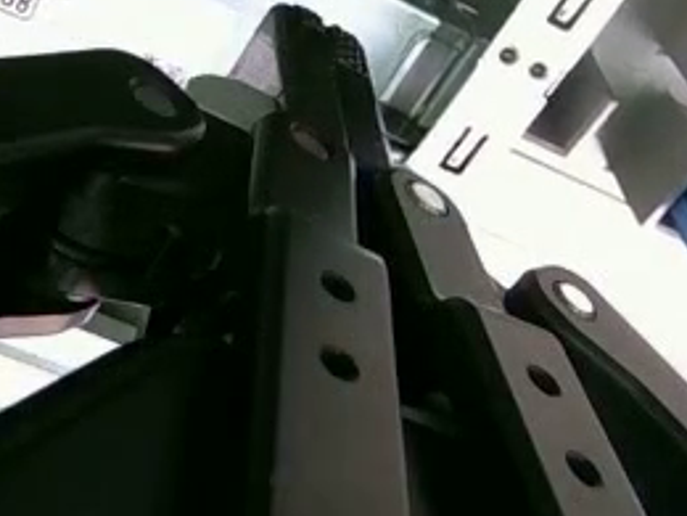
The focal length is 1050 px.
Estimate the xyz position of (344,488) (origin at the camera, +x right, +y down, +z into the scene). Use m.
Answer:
(0.000, 0.015, 0.073)

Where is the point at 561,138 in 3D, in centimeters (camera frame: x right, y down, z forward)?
(7.5, -4.2, 37.3)

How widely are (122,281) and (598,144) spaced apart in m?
0.341

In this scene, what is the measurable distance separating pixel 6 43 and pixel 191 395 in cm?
14.9

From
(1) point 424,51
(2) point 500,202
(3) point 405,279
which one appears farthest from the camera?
(2) point 500,202

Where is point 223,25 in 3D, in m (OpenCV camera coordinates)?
(-0.025, -0.048, 0.211)

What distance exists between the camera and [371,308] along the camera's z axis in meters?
0.094

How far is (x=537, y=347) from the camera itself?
0.336 feet

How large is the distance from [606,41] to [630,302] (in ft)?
0.442

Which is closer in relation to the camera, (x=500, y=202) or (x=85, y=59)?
(x=85, y=59)

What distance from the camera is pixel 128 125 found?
10.4 cm

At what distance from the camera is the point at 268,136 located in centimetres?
11.7

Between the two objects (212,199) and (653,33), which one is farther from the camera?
(653,33)

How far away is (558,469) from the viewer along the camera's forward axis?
0.280 feet

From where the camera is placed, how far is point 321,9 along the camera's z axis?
0.211m

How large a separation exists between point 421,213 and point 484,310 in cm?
2.1

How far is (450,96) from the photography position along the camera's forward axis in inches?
8.36

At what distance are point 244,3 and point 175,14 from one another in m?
0.014

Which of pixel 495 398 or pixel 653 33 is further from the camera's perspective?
pixel 653 33

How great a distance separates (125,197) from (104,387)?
2.9 cm

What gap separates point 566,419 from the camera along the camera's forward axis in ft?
0.305

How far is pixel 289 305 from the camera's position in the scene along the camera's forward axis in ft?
0.287

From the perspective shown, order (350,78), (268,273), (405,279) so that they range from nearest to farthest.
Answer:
(268,273) < (405,279) < (350,78)
